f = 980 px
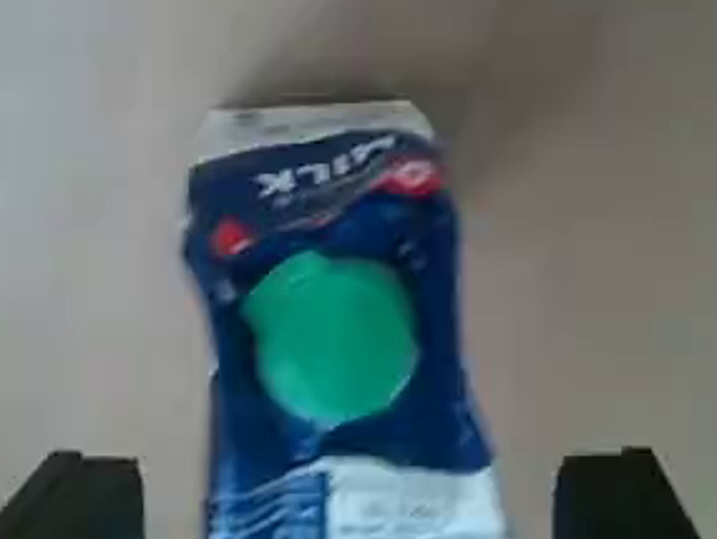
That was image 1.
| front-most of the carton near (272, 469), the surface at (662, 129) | the carton near (272, 469) |
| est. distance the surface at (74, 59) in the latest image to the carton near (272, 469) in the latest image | 213 millimeters |
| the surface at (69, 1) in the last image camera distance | 352 millimeters |
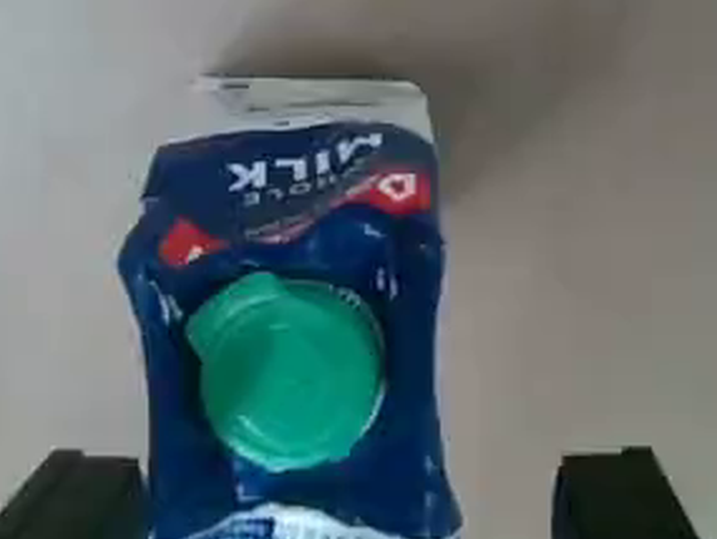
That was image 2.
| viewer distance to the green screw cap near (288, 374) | 172 millimeters |
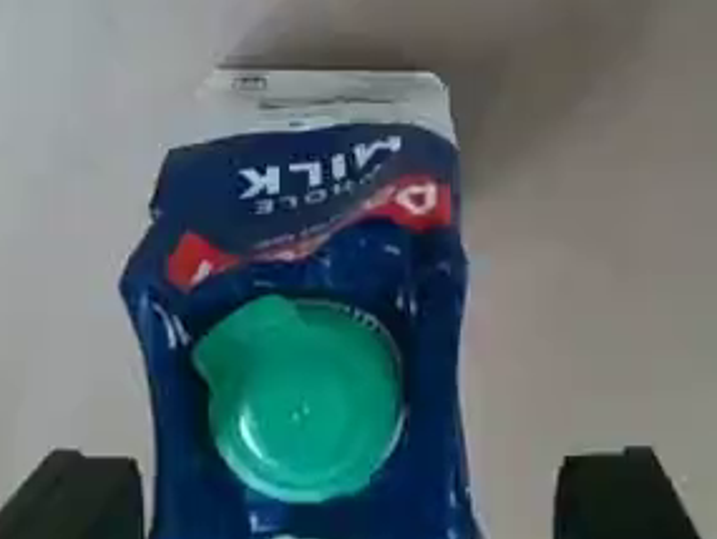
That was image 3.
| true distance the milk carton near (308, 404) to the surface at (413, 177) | 46 millimeters |
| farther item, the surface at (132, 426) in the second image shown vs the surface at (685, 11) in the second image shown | the surface at (132, 426) in the second image shown |
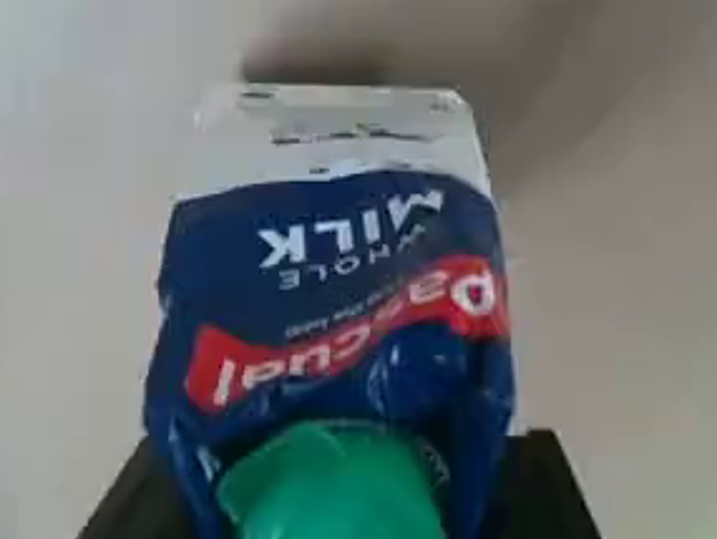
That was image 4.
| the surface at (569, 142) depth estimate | 331 millimeters |
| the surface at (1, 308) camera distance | 361 millimeters |
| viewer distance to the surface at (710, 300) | 360 millimeters |
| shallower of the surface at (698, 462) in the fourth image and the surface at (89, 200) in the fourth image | the surface at (89, 200) in the fourth image |
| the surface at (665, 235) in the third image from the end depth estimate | 371 millimeters |
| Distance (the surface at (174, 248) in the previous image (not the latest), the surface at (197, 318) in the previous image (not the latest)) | 15 millimeters |
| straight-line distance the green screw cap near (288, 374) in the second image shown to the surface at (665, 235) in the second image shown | 240 millimeters |
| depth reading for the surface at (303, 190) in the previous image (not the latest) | 187 millimeters |
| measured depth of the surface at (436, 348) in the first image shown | 200 millimeters |
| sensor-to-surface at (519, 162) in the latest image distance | 334 millimeters |
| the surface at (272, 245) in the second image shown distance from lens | 175 millimeters |
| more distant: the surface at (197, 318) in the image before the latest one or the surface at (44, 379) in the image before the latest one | the surface at (44, 379) in the image before the latest one |
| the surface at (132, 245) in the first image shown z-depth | 387 millimeters |
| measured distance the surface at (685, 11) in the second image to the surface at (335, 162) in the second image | 197 millimeters |
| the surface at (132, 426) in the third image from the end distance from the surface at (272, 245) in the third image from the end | 243 millimeters |
